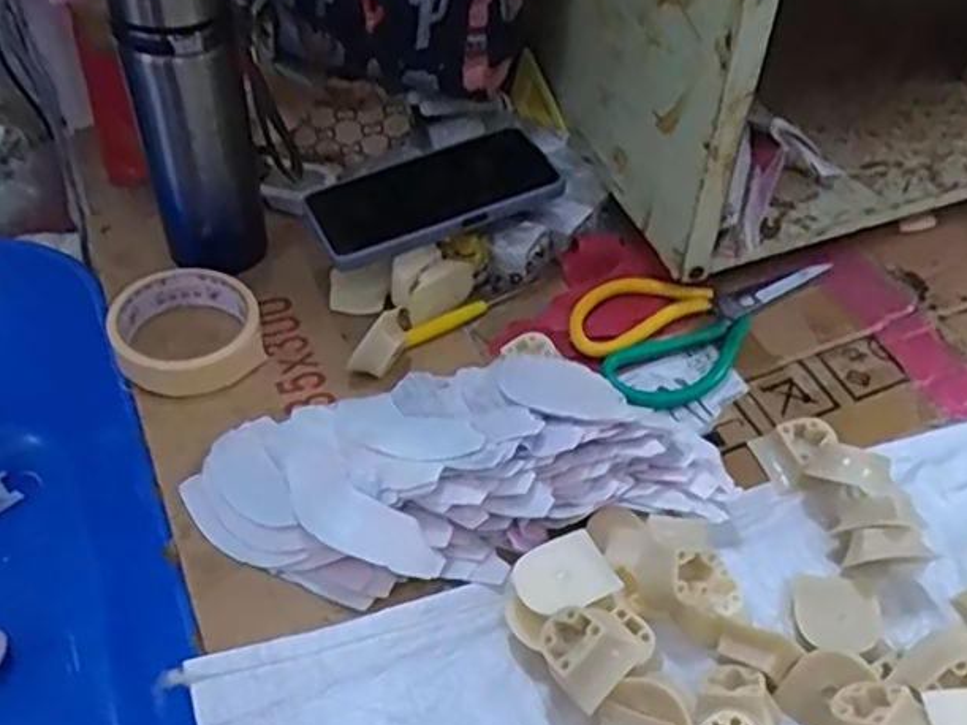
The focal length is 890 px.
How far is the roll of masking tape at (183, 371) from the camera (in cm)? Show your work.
Opposite edges: (106, 332), (261, 332)
Physical size ~ 10.0 cm
Size in the image = 261 - 106 = 155 px
Distance = focal length * physical size / size in the image = 890 * 10.0 / 155 = 57.4 cm
